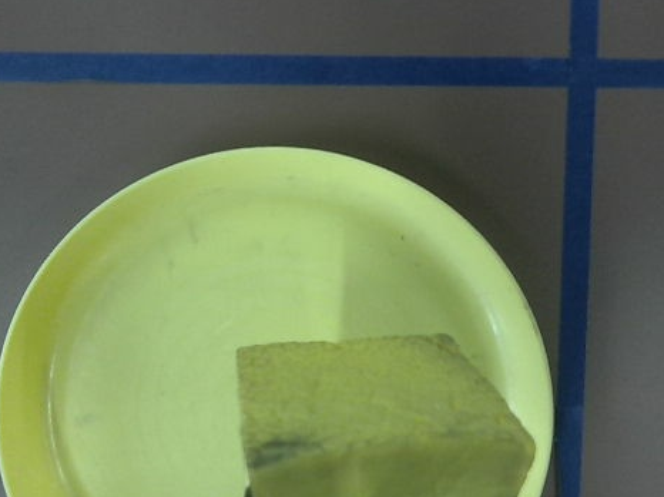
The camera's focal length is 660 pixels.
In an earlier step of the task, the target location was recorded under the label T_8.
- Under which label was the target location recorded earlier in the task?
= The target location was recorded under the label T_8.
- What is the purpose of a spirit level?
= A spirit level is used to check whether a surface is horizontal or vertical.
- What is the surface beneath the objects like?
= It is a plain grey surface marked with crossing strips of blue tape.
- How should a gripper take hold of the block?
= Gently, by two opposite sides.
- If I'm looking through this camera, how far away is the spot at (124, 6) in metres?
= 0.225
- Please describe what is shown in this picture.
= A rough, yellowish block rests in a round yellow plate on a grey surface marked with blue strips.
